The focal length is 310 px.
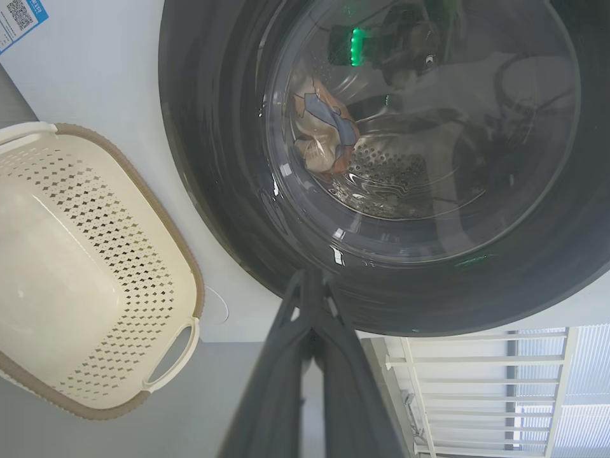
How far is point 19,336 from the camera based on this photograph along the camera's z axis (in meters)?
0.353

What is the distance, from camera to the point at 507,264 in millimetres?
310

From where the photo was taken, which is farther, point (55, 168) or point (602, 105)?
point (55, 168)

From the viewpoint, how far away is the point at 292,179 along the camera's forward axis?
366mm

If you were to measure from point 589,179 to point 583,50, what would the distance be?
0.348ft

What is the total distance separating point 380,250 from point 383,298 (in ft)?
0.188

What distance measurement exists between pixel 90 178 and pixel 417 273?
0.402 meters

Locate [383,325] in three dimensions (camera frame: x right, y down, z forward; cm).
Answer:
(9.8, 11.9, 37.7)

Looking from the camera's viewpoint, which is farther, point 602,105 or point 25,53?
point 25,53

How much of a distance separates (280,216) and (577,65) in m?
0.297

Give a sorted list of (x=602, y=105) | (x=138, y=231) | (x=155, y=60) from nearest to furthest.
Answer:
(x=602, y=105), (x=155, y=60), (x=138, y=231)

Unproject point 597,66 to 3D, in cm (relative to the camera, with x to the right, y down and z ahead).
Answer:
(21.9, -12.2, 20.6)

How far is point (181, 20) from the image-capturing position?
0.819 ft

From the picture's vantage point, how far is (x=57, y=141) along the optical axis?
12.19 inches

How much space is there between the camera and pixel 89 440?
1.280ft

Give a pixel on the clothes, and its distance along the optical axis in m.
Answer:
(321,134), 0.379 m

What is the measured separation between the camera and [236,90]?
0.921ft

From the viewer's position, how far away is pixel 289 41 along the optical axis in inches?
11.07
